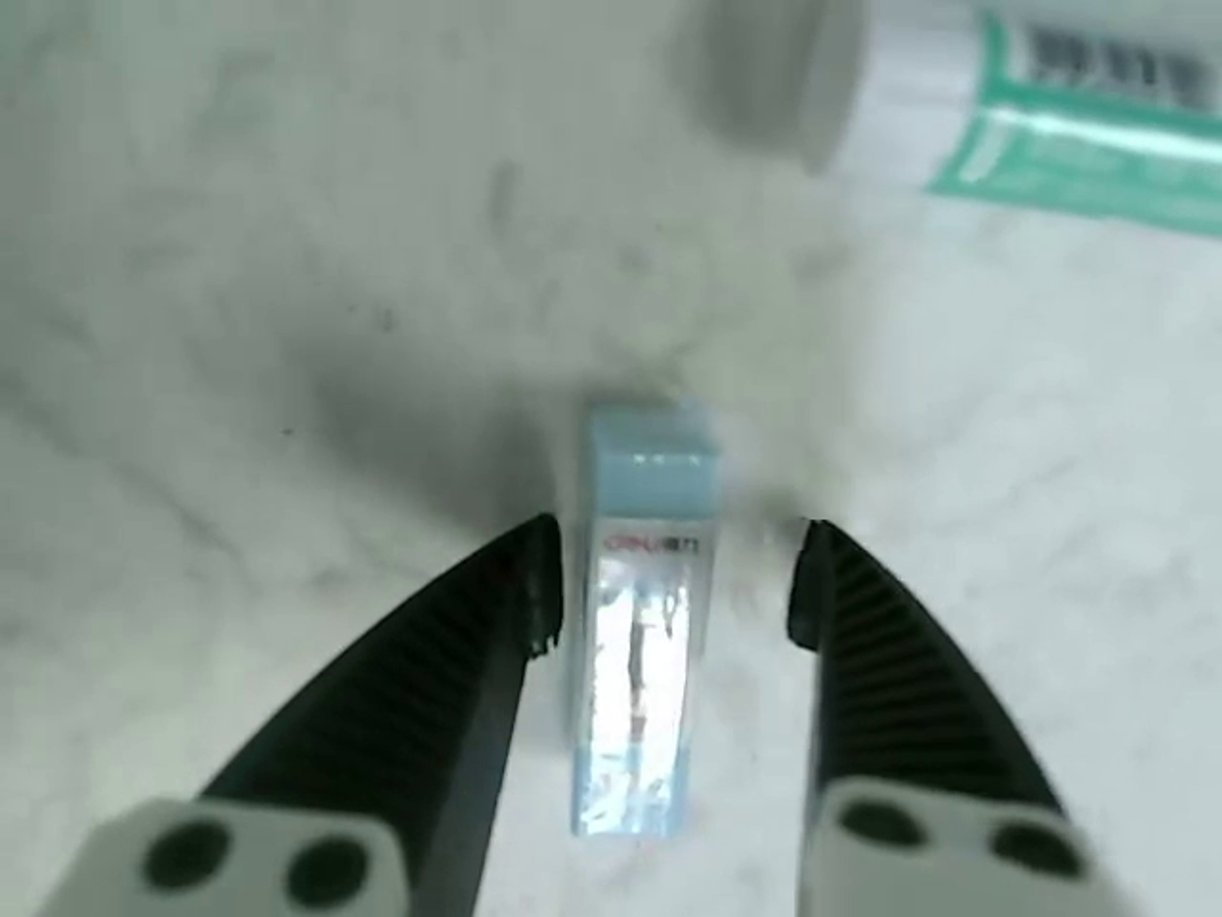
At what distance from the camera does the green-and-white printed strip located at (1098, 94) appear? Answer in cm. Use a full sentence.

The green-and-white printed strip located at (1098, 94) lies at roughly 10.4 centimeters from the camera.

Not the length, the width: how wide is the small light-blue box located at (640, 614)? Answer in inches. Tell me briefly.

The small light-blue box located at (640, 614) measures 0.7 inches across.

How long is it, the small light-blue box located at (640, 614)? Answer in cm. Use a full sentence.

The object referred to as the small light-blue box located at (640, 614) is roughly 6.7 centimeters long.

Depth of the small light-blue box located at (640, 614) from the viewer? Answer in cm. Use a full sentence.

The small light-blue box located at (640, 614) lies at roughly 12.3 centimeters from the camera.

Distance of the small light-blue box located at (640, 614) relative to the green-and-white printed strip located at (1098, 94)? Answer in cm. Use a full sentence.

The segment joining the green-and-white printed strip located at (1098, 94) and the small light-blue box located at (640, 614) has a length of 8.8 centimeters.

